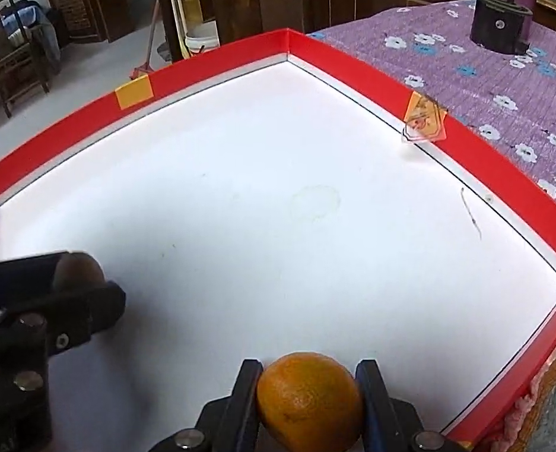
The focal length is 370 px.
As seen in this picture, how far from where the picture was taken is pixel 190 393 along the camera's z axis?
119mm

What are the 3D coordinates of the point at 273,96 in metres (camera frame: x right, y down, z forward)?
(-0.004, -0.088, 0.239)

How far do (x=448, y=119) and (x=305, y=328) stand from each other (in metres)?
0.131

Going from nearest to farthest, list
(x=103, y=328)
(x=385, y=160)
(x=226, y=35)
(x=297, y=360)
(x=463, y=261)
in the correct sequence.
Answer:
1. (x=297, y=360)
2. (x=103, y=328)
3. (x=463, y=261)
4. (x=385, y=160)
5. (x=226, y=35)

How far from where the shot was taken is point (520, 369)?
102mm

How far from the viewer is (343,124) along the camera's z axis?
0.701ft

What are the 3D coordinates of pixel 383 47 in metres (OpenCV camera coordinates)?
(0.097, -0.176, 0.315)

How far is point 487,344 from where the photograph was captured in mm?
122

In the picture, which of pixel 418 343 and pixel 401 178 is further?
pixel 401 178

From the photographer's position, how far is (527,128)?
0.222 metres

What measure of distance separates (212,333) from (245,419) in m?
0.055

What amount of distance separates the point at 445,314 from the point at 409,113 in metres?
0.119

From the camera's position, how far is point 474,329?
0.418 ft

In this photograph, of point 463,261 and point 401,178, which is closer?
point 463,261

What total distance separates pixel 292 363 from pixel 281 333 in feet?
0.121

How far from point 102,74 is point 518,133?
2825 millimetres

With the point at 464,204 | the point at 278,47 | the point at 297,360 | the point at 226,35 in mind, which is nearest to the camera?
the point at 297,360

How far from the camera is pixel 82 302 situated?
4.32 inches

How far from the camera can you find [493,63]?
11.96 inches

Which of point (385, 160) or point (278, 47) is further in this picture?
point (278, 47)

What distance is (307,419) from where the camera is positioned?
83 millimetres

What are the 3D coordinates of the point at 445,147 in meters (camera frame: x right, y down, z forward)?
(0.090, -0.045, 0.183)

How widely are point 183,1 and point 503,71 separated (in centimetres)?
193.0
